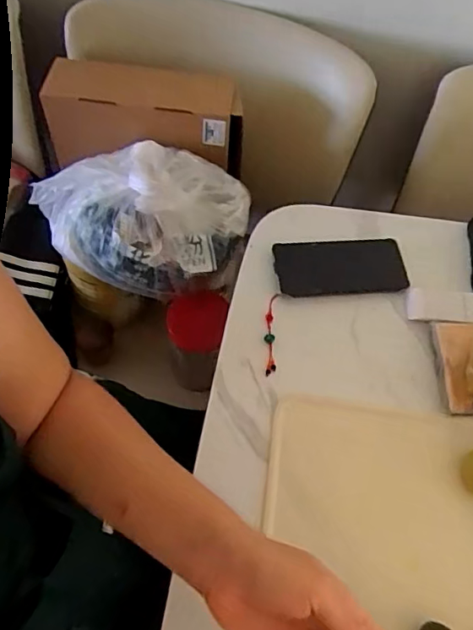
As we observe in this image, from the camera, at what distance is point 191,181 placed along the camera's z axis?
2.204 feet

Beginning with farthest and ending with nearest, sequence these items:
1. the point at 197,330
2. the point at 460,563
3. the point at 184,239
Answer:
the point at 197,330, the point at 184,239, the point at 460,563

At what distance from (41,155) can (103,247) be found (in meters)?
0.326

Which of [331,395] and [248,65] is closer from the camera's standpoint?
[331,395]

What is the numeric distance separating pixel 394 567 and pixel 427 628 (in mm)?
53

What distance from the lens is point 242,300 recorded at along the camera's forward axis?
59.4cm

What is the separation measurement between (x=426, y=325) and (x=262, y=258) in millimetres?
208

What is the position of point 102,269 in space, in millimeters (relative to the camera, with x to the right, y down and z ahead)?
(-178, -60, 673)

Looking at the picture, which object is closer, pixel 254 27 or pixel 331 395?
pixel 331 395

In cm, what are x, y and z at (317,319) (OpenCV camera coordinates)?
(9.4, 0.5, 59.0)

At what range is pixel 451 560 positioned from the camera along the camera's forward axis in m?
0.485

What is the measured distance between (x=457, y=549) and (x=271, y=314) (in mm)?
303

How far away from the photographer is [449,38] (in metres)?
0.704

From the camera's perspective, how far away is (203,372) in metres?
0.851

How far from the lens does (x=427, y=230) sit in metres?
0.690

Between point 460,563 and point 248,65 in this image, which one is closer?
point 460,563

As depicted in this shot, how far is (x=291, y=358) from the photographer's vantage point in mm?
570

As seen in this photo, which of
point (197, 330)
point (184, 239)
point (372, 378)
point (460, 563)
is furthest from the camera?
point (197, 330)

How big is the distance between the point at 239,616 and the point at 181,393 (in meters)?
0.532

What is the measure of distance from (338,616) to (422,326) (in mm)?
363

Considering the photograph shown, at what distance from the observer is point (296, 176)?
2.746 ft

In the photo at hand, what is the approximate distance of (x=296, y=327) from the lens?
58.5 centimetres

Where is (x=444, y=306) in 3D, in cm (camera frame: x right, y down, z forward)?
(24.6, -1.0, 59.9)
